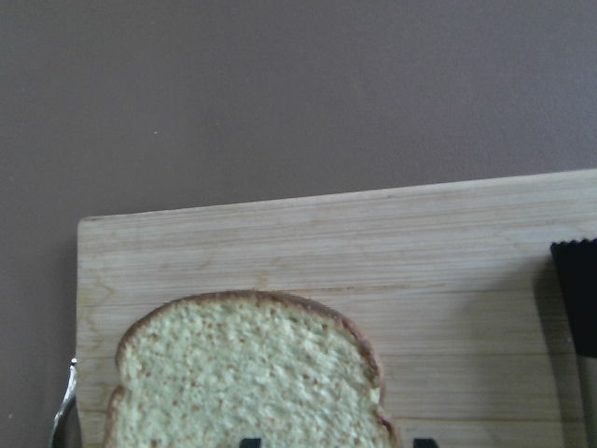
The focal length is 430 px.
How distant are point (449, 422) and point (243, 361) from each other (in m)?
0.077

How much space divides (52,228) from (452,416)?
208 millimetres

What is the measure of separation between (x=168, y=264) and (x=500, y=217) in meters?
0.136

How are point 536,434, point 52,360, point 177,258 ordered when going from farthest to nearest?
point 52,360 → point 177,258 → point 536,434

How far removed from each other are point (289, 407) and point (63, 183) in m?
0.166

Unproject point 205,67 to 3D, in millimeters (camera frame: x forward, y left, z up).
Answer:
(217, 47, 78)

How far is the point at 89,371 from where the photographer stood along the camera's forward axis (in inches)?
7.41

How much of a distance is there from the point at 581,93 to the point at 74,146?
24.1cm

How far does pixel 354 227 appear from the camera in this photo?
0.564ft

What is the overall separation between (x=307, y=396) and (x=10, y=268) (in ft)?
0.584

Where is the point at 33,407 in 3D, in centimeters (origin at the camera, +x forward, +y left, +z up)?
(21.4, 13.3, -9.2)

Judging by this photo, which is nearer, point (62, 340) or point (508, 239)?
point (508, 239)

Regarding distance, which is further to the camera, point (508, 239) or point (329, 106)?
point (329, 106)

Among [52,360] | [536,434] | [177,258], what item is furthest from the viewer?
[52,360]

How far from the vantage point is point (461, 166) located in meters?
0.182

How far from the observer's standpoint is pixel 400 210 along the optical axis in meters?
0.169

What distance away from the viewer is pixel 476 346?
0.512 feet

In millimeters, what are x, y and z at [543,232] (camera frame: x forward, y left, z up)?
(157, -89, -4)

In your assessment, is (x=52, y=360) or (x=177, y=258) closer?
(x=177, y=258)

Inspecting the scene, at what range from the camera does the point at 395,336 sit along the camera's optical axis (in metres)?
0.163

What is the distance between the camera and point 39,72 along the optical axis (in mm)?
241

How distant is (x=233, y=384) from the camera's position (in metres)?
0.155

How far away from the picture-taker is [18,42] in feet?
0.811
